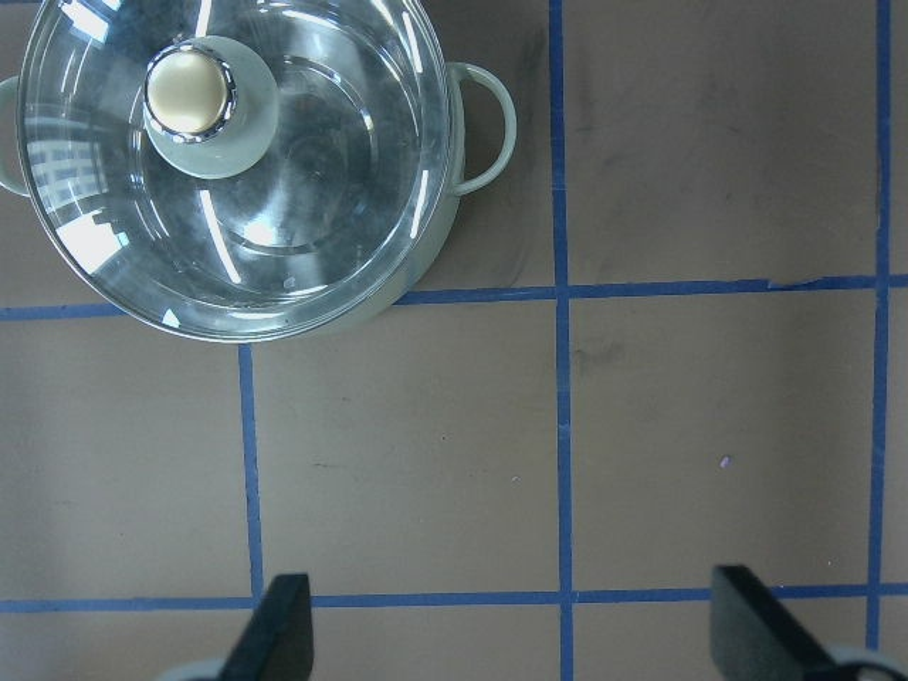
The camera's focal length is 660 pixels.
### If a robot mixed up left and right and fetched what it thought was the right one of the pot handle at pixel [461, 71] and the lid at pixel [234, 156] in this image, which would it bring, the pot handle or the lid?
the lid

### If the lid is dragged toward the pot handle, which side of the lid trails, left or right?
left

